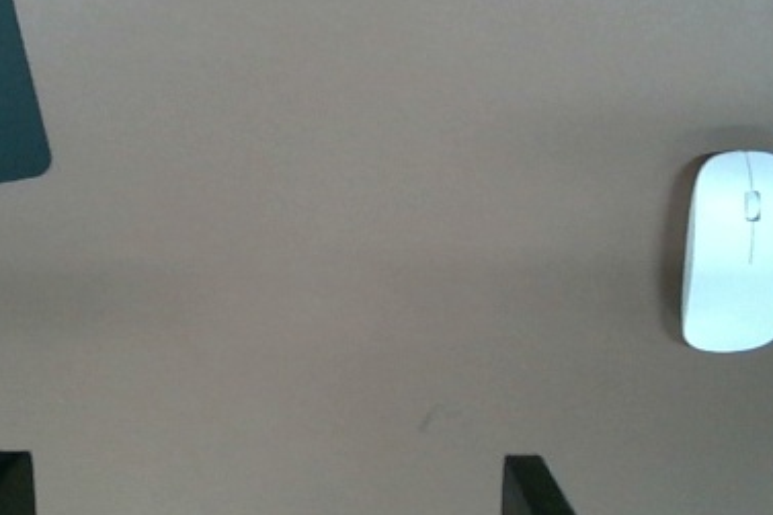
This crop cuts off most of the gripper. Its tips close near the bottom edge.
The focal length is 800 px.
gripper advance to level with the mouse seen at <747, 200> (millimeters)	250
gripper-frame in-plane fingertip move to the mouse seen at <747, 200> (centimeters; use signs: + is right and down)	(+23.2, -3.9)
